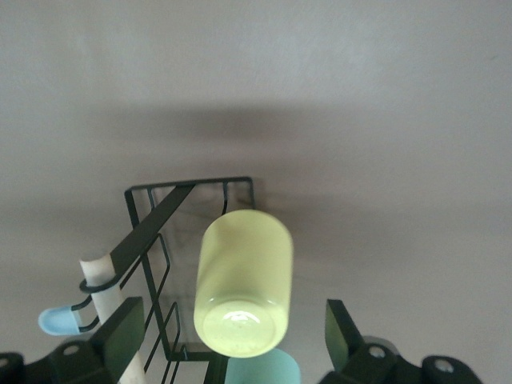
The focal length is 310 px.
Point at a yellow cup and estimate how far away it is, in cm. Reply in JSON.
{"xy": [244, 280], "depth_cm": 19.2}
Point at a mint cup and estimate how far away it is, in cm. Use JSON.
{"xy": [264, 371], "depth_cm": 27.5}
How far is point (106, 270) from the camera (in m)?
0.154
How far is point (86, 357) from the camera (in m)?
0.103
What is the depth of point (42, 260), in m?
0.359
